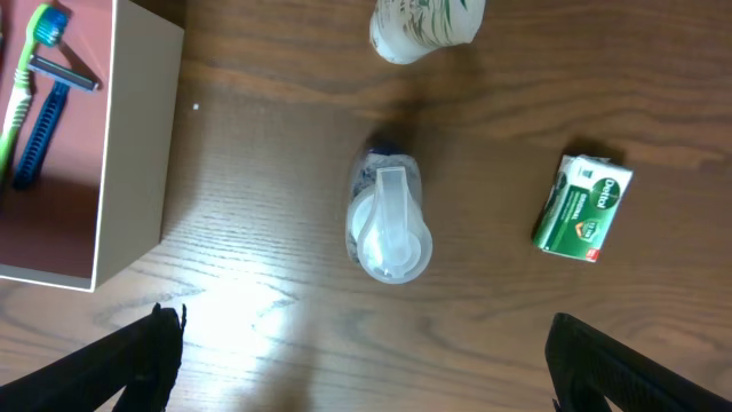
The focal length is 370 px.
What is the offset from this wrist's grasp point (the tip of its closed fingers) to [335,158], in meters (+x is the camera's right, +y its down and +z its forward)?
(-0.023, -0.075, 0.232)

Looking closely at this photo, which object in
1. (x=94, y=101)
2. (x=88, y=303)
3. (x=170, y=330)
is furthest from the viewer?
(x=88, y=303)

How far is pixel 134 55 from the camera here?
0.237 m

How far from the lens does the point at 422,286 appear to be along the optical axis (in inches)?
14.11

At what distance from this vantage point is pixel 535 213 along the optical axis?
345 millimetres

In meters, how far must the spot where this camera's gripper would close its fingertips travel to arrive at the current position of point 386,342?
0.297

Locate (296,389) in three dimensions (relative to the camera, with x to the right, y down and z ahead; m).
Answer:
(-0.068, 0.191, 0.381)

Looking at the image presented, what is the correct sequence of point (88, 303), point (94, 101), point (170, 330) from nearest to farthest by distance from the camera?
point (170, 330) < point (94, 101) < point (88, 303)

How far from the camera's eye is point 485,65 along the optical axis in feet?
1.027

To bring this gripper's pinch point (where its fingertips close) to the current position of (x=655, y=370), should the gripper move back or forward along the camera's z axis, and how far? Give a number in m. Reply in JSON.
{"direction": "back", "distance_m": 0.027}

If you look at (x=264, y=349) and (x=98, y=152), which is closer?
(x=98, y=152)

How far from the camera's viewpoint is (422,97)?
0.317 meters

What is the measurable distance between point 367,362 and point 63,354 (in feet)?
0.983

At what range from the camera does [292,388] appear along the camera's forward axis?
380 millimetres

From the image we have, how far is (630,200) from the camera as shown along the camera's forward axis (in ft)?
1.136

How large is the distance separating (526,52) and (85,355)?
346mm

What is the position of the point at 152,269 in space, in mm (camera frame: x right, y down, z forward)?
(-195, 61, 343)

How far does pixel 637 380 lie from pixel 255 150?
0.304 m

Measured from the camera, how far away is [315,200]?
33.5cm

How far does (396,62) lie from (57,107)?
276mm

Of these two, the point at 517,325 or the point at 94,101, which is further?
the point at 517,325

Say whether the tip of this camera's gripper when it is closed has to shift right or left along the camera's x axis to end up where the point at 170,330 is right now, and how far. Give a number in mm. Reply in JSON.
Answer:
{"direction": "left", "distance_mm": 47}

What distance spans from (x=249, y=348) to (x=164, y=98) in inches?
9.55

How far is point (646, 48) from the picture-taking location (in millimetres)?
315

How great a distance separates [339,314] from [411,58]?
0.785 feet

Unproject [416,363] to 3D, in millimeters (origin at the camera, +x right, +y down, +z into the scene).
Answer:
(56, 163, 379)

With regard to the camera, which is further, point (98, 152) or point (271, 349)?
point (271, 349)
